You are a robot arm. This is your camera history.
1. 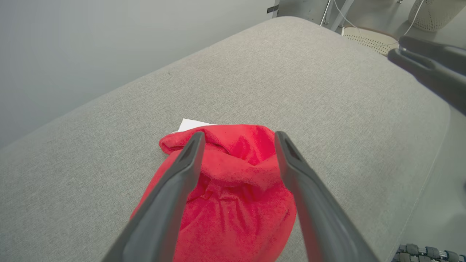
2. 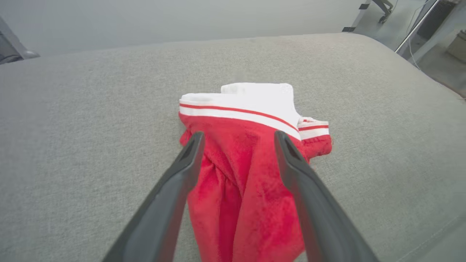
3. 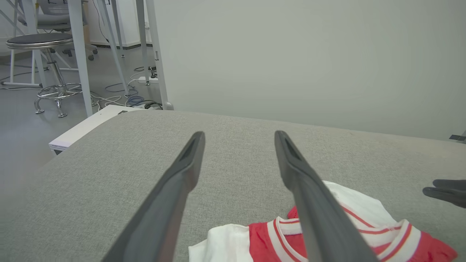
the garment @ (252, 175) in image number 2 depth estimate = 15.6 centimetres.
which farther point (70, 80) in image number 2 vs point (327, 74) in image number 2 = Point (327, 74) in image number 2.
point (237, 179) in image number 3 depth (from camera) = 29.0 centimetres.
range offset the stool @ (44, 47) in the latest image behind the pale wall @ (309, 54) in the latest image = 32.6 centimetres.
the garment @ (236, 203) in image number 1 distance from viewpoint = 16.6 centimetres.
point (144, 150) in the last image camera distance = 34.3 centimetres.
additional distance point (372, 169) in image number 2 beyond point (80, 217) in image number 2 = 7.3 centimetres.
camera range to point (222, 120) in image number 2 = 18.1 centimetres.
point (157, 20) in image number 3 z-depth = 60.8 centimetres.
